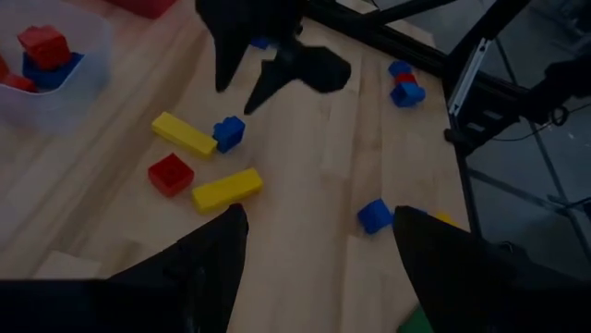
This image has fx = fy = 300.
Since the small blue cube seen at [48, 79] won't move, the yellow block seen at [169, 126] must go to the left in the image to meet it.
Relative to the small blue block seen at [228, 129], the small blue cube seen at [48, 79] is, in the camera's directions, 7.4 in to the left, 2.0 in up and 1.0 in back.
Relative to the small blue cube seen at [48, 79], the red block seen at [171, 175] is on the right in the image.
